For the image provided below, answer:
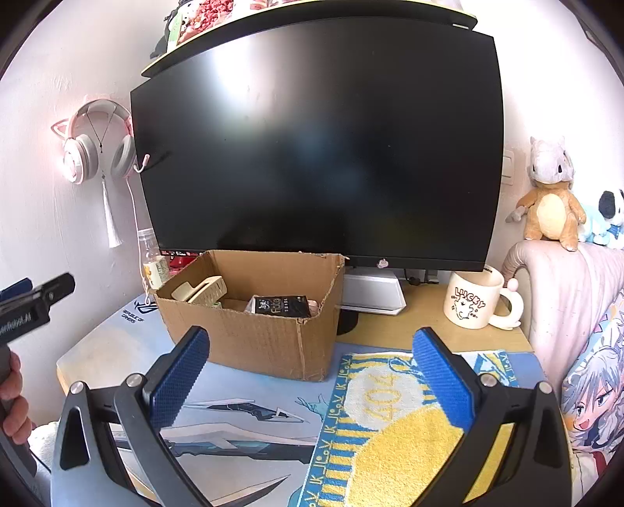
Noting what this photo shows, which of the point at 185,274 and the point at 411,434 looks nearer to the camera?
the point at 411,434

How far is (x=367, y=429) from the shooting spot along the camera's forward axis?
19.8 cm

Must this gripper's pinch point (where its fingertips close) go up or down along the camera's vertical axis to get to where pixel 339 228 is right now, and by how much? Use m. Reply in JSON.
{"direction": "up", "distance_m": 0.081}

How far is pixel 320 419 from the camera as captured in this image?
21.7 centimetres

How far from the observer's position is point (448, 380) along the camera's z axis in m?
0.069

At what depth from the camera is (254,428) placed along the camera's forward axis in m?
0.205

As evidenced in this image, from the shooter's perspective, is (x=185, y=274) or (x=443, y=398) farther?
(x=185, y=274)

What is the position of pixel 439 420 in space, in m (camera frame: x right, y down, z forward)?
(0.139, 0.173, 0.189)

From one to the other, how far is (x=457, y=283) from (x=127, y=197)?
2.299 feet

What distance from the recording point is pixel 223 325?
0.794 ft

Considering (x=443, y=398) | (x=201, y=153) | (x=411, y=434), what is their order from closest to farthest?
(x=443, y=398)
(x=411, y=434)
(x=201, y=153)

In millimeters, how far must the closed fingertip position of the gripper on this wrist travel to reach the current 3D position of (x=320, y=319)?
101

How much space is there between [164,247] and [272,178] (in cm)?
29.0

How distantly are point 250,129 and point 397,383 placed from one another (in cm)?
38.0

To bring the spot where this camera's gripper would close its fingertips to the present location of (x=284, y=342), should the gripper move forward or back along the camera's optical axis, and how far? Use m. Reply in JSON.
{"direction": "forward", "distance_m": 0.102}

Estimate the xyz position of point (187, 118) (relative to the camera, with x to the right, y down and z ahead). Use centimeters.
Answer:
(-19.4, -22.3, 29.5)

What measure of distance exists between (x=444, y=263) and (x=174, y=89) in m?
0.511

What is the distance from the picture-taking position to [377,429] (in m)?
0.196

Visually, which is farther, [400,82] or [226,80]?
[226,80]

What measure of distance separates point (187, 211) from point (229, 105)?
198mm

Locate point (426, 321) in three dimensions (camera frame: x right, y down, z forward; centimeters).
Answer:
(19.2, 10.2, 35.5)

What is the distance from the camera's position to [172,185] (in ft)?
1.182

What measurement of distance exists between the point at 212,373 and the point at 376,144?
36.2 centimetres

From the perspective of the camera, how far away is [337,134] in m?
0.272

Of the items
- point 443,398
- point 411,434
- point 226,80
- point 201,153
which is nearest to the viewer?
point 443,398

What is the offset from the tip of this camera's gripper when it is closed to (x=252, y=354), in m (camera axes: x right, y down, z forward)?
(-0.067, 0.071, 0.124)

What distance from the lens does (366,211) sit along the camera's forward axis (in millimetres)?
314
